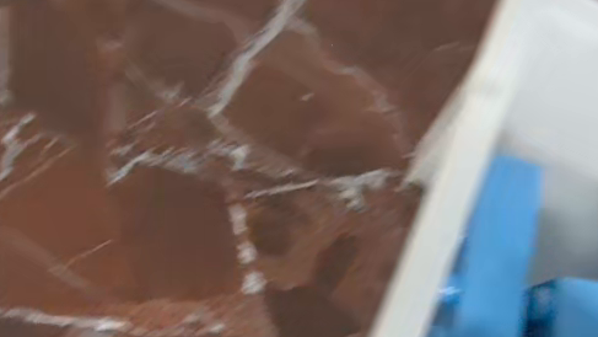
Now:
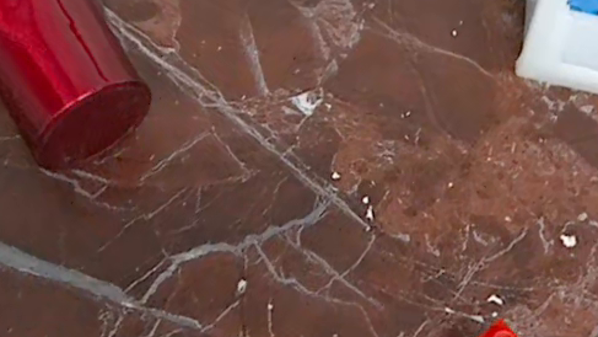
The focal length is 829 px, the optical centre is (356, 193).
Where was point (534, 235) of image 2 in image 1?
out of view
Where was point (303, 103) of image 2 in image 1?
out of view
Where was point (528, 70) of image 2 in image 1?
out of view
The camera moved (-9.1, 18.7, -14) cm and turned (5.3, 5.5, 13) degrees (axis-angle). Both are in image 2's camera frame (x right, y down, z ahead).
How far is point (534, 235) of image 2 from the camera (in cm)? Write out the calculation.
Match in image 1: out of view, so can't triangulate
Estimated depth: about 34.7 cm
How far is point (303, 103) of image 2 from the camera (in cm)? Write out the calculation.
Match in image 1: out of view, so can't triangulate
Estimated depth: about 35.0 cm
